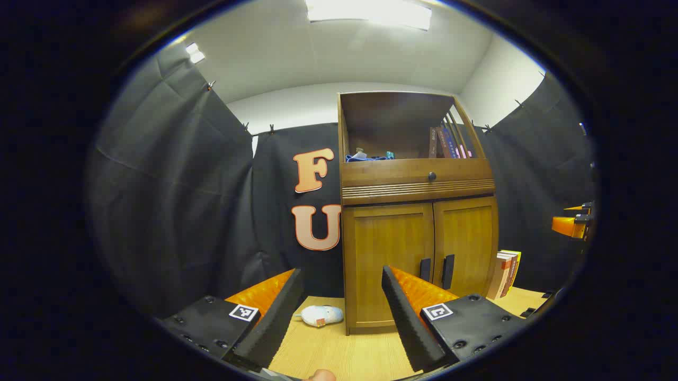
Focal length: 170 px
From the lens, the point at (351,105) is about 74.8 cm away.
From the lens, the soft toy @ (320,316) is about 51.8 cm away.
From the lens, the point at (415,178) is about 48.1 cm away.
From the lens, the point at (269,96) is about 203.9 cm away.
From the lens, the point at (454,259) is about 39.7 cm away.
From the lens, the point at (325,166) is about 106.2 cm away.
